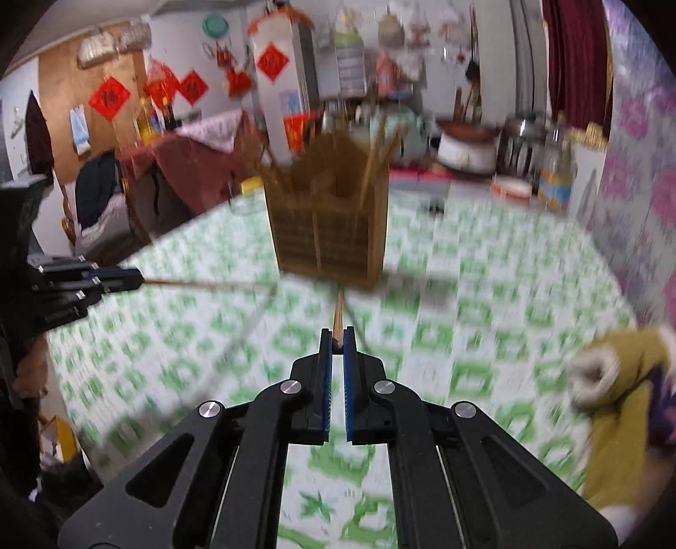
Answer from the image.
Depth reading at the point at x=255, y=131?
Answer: Somewhere near 1846 millimeters.
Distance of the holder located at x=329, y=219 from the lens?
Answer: Its depth is about 298 millimeters.
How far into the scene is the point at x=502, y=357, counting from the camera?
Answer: That's 219 millimeters.
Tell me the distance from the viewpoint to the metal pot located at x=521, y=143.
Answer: About 615 millimeters.
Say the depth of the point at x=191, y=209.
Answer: Roughly 1573 millimeters from the viewpoint.
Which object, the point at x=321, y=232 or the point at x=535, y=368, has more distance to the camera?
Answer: I think the point at x=321, y=232.
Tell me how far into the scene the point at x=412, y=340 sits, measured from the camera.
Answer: About 256 millimeters from the camera.
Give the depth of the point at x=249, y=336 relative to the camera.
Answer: Estimated at 275 millimeters.
